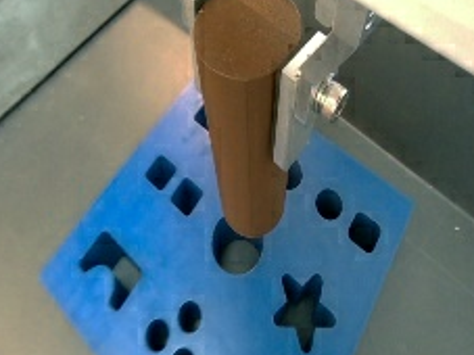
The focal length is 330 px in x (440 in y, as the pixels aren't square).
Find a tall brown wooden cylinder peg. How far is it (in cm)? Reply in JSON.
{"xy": [245, 36], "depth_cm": 11.7}
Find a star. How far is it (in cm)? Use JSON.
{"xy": [303, 310], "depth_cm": 29.1}
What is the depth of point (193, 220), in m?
0.28
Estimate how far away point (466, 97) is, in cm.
26.3
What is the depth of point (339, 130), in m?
0.37
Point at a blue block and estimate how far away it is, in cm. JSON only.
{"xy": [147, 247], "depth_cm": 27.8}
